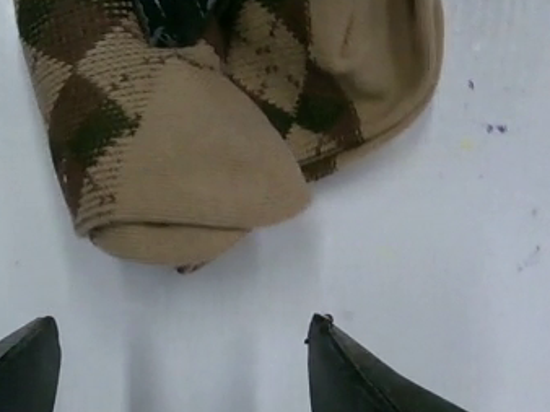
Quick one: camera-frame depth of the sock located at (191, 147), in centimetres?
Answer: Depth: 15.1 cm.
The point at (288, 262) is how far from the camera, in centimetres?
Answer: It's roughly 20.9 cm from the lens.
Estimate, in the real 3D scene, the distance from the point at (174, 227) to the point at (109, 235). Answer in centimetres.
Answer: 1.6 cm or so.
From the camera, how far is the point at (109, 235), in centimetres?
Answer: Around 15.1 cm.
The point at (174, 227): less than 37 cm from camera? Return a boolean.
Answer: True
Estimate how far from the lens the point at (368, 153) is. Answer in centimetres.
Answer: 20.5 cm or so.
